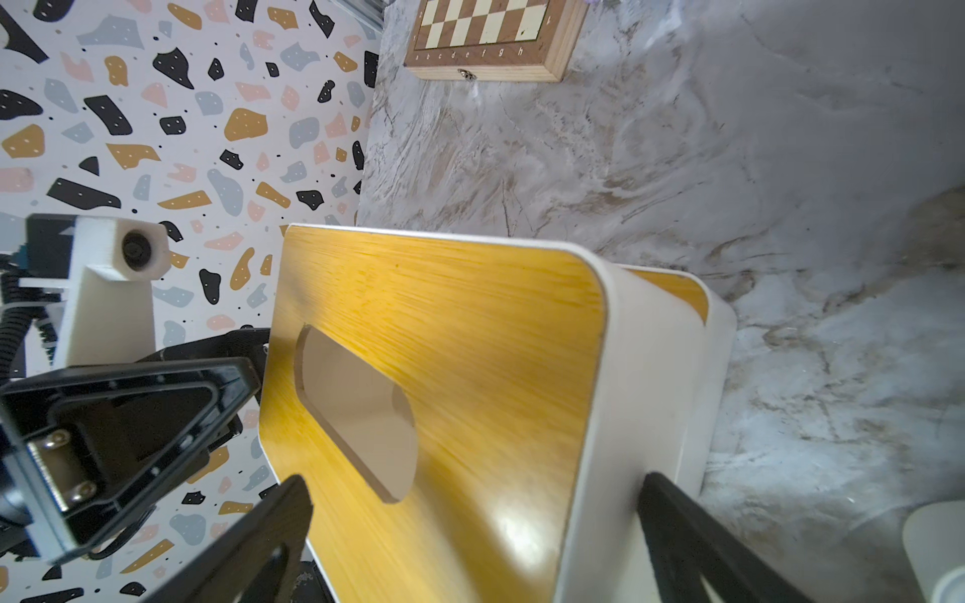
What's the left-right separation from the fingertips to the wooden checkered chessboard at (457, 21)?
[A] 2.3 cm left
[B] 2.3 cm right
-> A
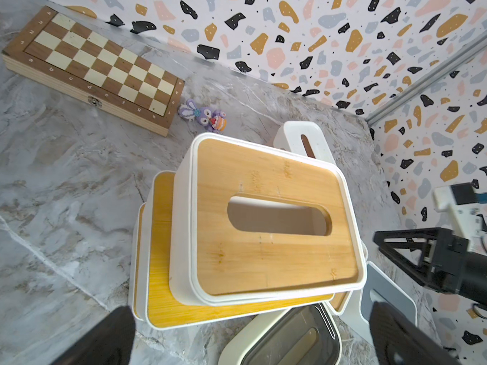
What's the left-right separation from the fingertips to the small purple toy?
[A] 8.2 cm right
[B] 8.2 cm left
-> B
